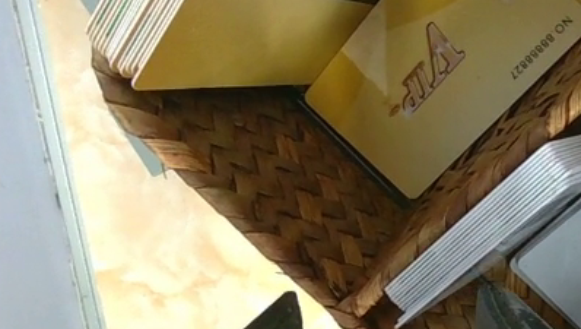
Where along the depth axis is pixel column 383, row 249, counting from the camera?
A: 19.4 centimetres B: 33.4 centimetres
Answer: A: 19.4 centimetres
Please report the distance between the lens and pixel column 396, row 326.
A: 11.5 centimetres B: 17.0 centimetres C: 24.9 centimetres
Answer: B: 17.0 centimetres
Estimate the camera's range to pixel column 475, row 21.
A: 11.5 centimetres B: 32.7 centimetres C: 19.4 centimetres D: 6.9 centimetres
Answer: C: 19.4 centimetres
Who's farther from the camera here, pixel column 454, row 2 or pixel column 511, row 189?
A: pixel column 511, row 189 B: pixel column 454, row 2
Answer: B: pixel column 454, row 2
Please determine how far apart pixel column 196, row 106 and pixel column 454, row 2 are.
A: 8.5 centimetres B: 4.6 centimetres
Answer: A: 8.5 centimetres
ok so pixel column 237, row 309 and pixel column 196, row 106, which one is further away from the camera in this shot
A: pixel column 196, row 106 B: pixel column 237, row 309
Answer: B: pixel column 237, row 309
So how far is pixel column 396, row 326 from pixel column 475, row 21?
A: 5.3 centimetres B: 9.7 centimetres
Answer: B: 9.7 centimetres
